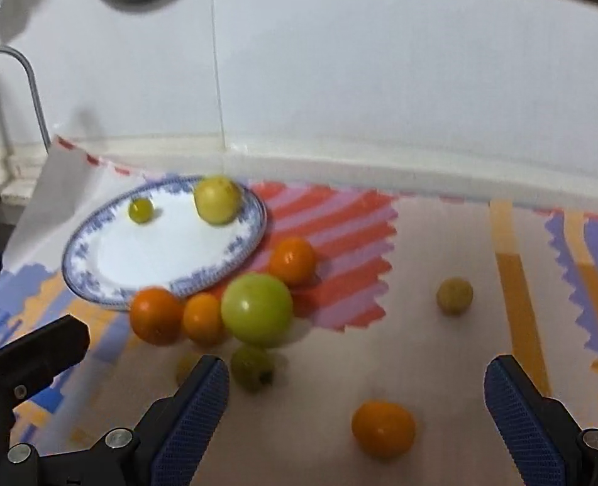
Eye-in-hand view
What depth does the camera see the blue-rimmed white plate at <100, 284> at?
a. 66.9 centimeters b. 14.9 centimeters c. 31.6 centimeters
c. 31.6 centimeters
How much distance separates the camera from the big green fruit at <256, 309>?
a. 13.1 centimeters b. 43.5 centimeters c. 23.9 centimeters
c. 23.9 centimeters
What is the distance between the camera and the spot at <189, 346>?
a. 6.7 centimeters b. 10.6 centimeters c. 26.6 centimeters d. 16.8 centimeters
c. 26.6 centimeters
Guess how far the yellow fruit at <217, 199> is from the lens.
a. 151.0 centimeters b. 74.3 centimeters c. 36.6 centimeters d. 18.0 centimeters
c. 36.6 centimeters
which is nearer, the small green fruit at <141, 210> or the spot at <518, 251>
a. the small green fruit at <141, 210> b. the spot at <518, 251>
b. the spot at <518, 251>
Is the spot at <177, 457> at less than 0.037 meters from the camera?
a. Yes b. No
b. No
